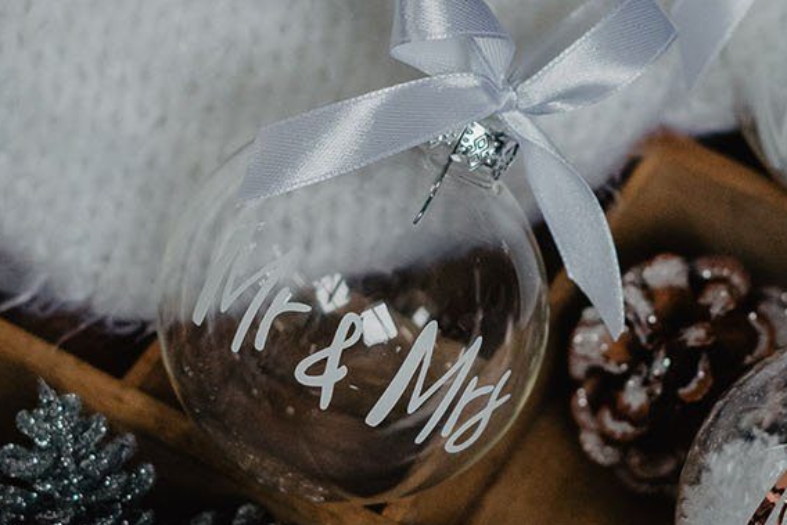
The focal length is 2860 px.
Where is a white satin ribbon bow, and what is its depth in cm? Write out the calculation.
Location: (482, 93)
Endpoints: (258, 135), (664, 51)
Size in the image = √((664 - 258)² + (135 - 51)²) = 415 px
Physical size ≈ 8.1 cm
Depth = focal length × physical size / size in the image = 2860 × 8.1 / 415 = 55.8 cm
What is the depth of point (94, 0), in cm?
61.2
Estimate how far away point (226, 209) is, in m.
0.555
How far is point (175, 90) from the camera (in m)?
0.614
